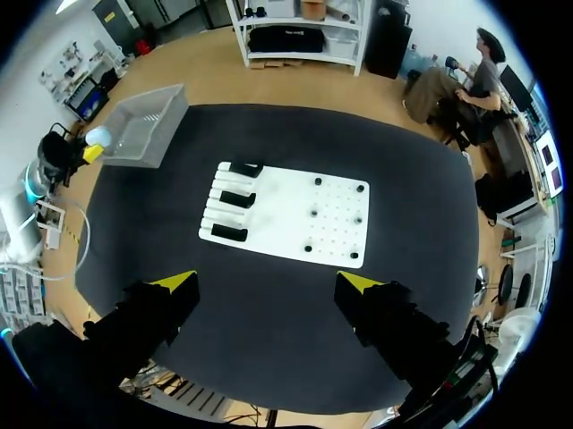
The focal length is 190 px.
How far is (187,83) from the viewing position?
1.63 m

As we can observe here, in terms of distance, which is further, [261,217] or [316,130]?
[316,130]

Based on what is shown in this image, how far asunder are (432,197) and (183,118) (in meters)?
0.65

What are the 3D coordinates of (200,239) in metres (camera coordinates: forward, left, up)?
(0.337, 0.138, -0.058)

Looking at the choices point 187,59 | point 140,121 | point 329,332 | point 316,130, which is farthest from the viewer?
point 187,59

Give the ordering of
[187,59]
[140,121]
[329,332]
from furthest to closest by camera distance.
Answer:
[187,59]
[140,121]
[329,332]

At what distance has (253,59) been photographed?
1.55 m

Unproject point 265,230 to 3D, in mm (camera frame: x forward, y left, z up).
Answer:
(323, 15, -37)

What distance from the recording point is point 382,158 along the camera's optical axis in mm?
341

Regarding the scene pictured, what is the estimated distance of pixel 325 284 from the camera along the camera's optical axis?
291mm

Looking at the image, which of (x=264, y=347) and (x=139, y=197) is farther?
(x=139, y=197)

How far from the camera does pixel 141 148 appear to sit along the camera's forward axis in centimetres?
43.2

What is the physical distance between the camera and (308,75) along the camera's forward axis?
144.4cm

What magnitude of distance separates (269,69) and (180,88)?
5.227 feet

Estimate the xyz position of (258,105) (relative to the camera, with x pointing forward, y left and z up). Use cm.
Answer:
(41.8, 3.9, 25.7)

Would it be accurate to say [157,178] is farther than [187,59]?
No

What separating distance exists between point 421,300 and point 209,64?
263.1 cm

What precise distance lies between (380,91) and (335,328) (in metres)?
1.88

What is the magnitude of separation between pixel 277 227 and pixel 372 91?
1731mm

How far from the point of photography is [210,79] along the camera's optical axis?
62.48 inches

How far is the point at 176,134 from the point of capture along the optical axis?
42.4 cm

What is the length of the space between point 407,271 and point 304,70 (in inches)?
74.90

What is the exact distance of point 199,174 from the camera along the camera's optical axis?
37.7 cm
